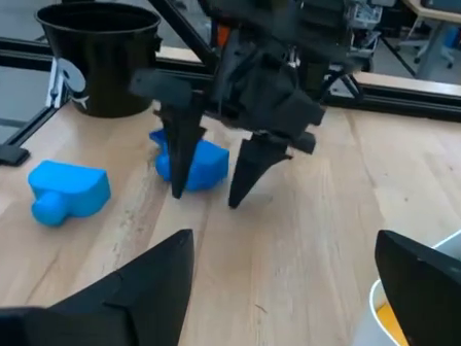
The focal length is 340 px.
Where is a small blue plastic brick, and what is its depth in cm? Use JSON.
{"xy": [70, 186], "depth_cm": 29.6}
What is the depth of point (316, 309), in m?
0.269
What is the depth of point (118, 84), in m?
0.417
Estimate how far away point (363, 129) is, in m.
0.512
